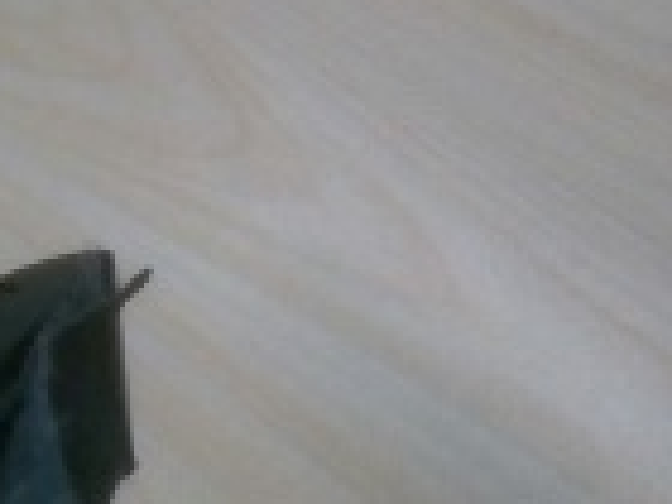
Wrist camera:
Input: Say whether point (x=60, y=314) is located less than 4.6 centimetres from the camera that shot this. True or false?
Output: false
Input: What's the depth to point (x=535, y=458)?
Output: 13.5 centimetres
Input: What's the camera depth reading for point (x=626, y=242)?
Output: 14.6 centimetres
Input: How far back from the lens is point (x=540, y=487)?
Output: 13.4 centimetres
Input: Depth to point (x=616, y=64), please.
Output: 16.1 centimetres
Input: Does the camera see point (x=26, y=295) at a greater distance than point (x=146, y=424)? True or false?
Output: false
